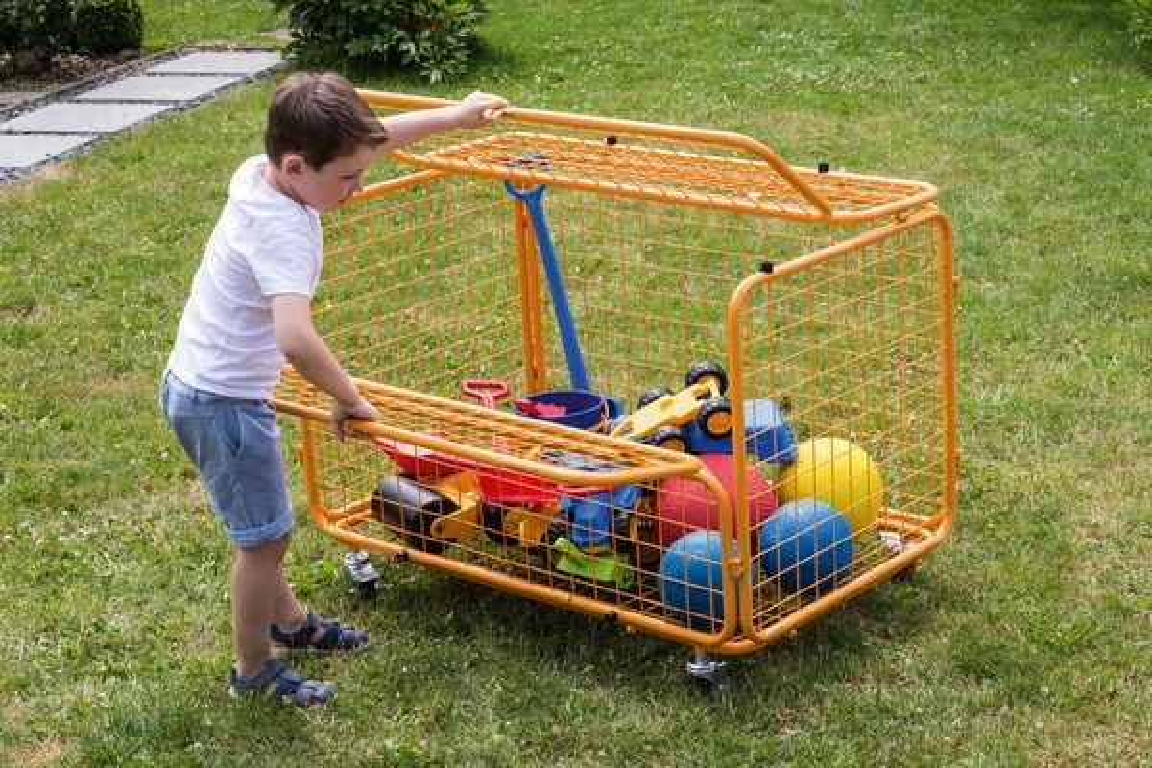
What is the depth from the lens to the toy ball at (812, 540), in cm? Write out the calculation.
Edges: (758, 546), (853, 546)
Real size across the view ~ 22.0 cm
Size in the image = 853 - 758 = 95 px
Focal length ~ 1720 px
Distance = focal length * real size / size in the image = 1720 * 22.0 / 95 = 398.3 cm
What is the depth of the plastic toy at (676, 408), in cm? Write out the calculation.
Edges: (610, 436), (725, 373)
Real size across the view ~ 31.5 cm
Size in the image = sqrt((725 - 610)**2 + (436 - 373)**2) = 131 px
Distance = focal length * real size / size in the image = 1720 * 31.5 / 131 = 413.6 cm
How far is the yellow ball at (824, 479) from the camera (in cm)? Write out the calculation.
Edges: (779, 470), (881, 512)
Real size across the view ~ 26.5 cm
Size in the image = sqrt((881 - 779)**2 + (512 - 470)**2) = 110 px
Distance = focal length * real size / size in the image = 1720 * 26.5 / 110 = 414.4 cm
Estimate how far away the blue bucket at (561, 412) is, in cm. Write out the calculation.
Edges: (514, 400), (609, 415)
Real size across the view ~ 25.2 cm
Size in the image = sqrt((609 - 514)**2 + (415 - 400)**2) = 96 px
Distance = focal length * real size / size in the image = 1720 * 25.2 / 96 = 451.5 cm
